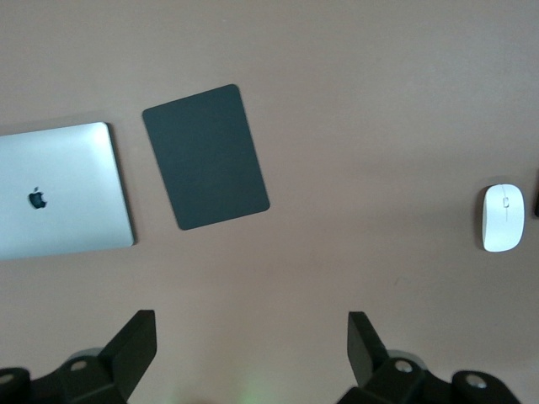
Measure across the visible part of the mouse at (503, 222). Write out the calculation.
True size ≈ 10.9 cm
Edge pixels: (503, 184), (503, 250)
Size in pixels = 250 - 184 = 66 px
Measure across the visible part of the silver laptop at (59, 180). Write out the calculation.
True size ≈ 21.3 cm
Edge pixels: (54, 129), (67, 252)
Size in pixels = √((67 - 54)² + (252 - 129)²) = 124 px
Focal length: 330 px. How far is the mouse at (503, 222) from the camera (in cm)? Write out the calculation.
Distance from the camera = focal length × true size / size in pixels = 330 × 10.9 / 66 = 54.5 cm
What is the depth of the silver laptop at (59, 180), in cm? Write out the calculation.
Distance from the camera = focal length × true size / size in pixels = 330 × 21.3 / 124 = 56.7 cm
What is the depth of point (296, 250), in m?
0.564
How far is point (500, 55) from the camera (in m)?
0.483
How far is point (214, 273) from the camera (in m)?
0.580
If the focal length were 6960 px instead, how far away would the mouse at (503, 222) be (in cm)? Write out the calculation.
Distance from the camera = focal length × true size / size in pixels = 6960 × 10.9 / 66 = 1149.5 cm
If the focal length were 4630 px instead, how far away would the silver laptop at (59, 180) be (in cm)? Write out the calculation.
Distance from the camera = focal length × true size / size in pixels = 4630 × 21.3 / 124 = 795.3 cm
